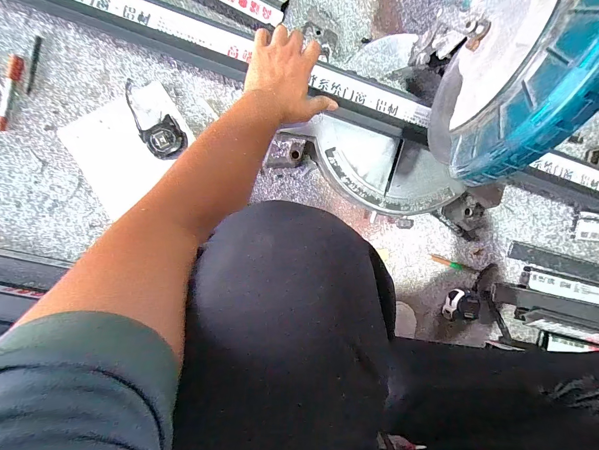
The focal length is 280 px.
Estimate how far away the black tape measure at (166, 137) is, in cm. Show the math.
Opposite edges: (154, 125), (177, 157)
Physical span parallel to the image plane ≈ 7.5 cm
Span in pixels = √((177 − 154)² + (157 − 125)²) = 39 px
Distance from the camera = focal length × physical span / span in pixels = 280 × 7.5 / 39 = 53.8 cm
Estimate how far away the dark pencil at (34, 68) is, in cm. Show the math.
Opposite edges: (39, 35), (27, 95)
Physical span parallel to the image plane ≈ 11.2 cm
Span in pixels = √((39 − 27)² + (95 − 35)²) = 61 px
Distance from the camera = focal length × physical span / span in pixels = 280 × 11.2 / 61 = 51.4 cm
